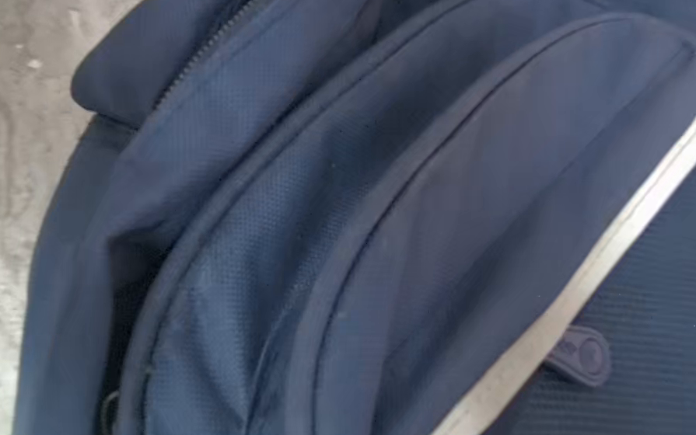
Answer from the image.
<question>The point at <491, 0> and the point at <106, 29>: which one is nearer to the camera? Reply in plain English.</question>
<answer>Looking at the point at <491, 0> and the point at <106, 29>, what sits nearer the lens is the point at <491, 0>.</answer>
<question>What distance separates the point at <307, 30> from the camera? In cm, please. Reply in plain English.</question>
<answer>The point at <307, 30> has a depth from the camera of 12.2 centimeters.</answer>
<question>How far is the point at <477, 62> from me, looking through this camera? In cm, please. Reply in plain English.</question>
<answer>Looking through the camera, the point at <477, 62> is about 14.6 centimeters away.</answer>
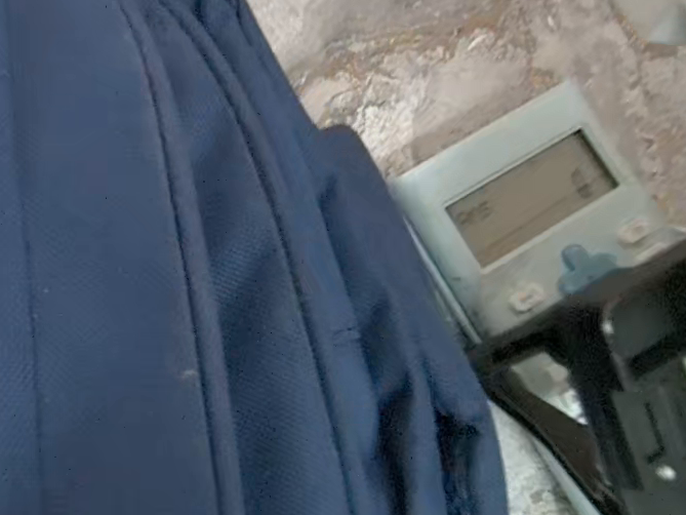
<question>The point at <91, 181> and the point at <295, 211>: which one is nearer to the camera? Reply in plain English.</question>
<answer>Looking at the point at <91, 181> and the point at <295, 211>, what sits nearer the lens is the point at <91, 181>.</answer>
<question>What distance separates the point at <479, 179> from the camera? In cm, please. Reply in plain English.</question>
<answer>The point at <479, 179> has a depth from the camera of 28.4 centimeters.</answer>
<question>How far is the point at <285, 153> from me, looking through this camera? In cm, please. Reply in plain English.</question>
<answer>Looking through the camera, the point at <285, 153> is about 17.4 centimeters away.</answer>
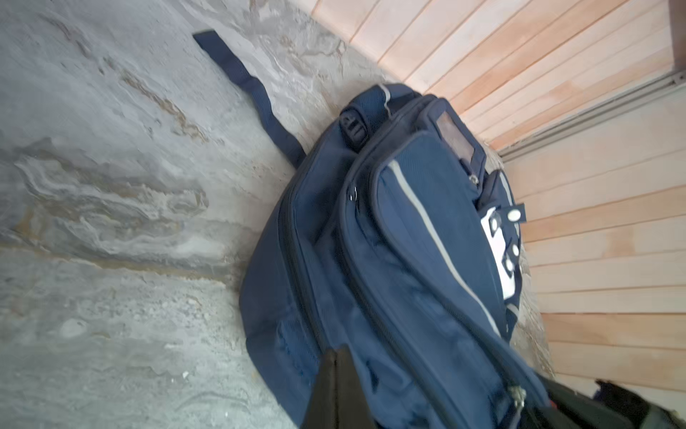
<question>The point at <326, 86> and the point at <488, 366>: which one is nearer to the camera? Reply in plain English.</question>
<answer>Looking at the point at <326, 86> and the point at <488, 366>, what sits nearer the lens is the point at <488, 366>.</answer>
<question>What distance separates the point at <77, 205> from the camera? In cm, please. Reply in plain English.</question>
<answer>The point at <77, 205> has a depth from the camera of 15.8 centimeters.</answer>
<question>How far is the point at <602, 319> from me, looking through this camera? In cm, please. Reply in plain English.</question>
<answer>Looking through the camera, the point at <602, 319> is about 58.1 centimeters away.</answer>
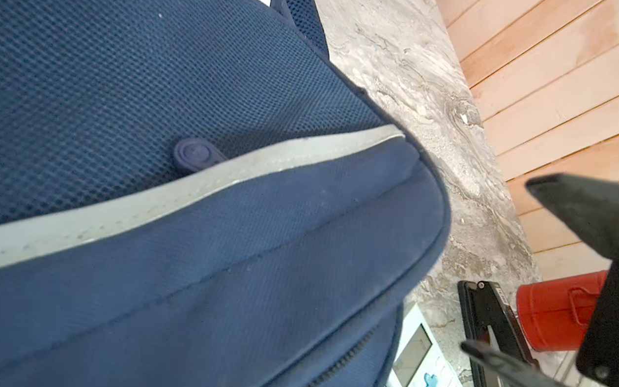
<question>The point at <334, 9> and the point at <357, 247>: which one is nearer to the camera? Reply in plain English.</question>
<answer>Looking at the point at <334, 9> and the point at <357, 247>, what sits nearer the lens is the point at <357, 247>.</answer>
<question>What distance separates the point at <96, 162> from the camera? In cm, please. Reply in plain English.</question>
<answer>The point at <96, 162> has a depth from the camera of 7.9 centimeters.</answer>
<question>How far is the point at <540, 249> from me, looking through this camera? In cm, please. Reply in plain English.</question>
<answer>Looking through the camera, the point at <540, 249> is about 62.6 centimeters away.</answer>
